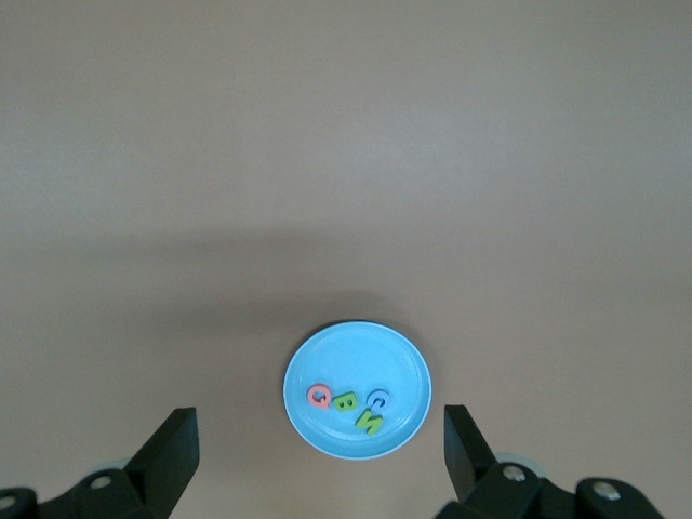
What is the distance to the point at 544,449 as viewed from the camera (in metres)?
0.601

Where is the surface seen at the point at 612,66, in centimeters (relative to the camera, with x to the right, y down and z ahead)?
(33.0, -24.3, 51.7)

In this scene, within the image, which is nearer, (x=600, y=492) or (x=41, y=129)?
(x=600, y=492)

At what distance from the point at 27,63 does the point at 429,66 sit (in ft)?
1.629

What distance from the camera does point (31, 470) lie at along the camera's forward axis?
60.1 centimetres

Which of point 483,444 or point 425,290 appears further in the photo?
point 425,290

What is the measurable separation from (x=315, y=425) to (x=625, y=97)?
592mm

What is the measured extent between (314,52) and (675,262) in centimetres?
54.8

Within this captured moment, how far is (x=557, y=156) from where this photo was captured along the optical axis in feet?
1.753

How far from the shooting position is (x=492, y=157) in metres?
0.534

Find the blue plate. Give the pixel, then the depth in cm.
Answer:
(357, 374), 57.7 cm

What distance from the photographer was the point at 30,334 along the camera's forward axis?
1.863 ft

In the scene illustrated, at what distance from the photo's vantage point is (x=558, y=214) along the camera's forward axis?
546mm

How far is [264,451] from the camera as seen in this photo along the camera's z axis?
599 millimetres

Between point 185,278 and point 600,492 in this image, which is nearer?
point 600,492

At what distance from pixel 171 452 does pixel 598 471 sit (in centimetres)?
68.6

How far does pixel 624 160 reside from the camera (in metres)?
0.536

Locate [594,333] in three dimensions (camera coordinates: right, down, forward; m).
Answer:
(0.339, 0.100, 0.573)
